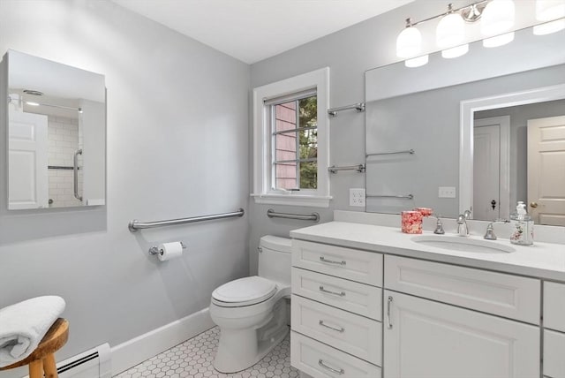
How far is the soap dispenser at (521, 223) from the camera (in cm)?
122.9
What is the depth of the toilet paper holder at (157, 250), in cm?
178.7
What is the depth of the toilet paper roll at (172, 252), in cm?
177.1
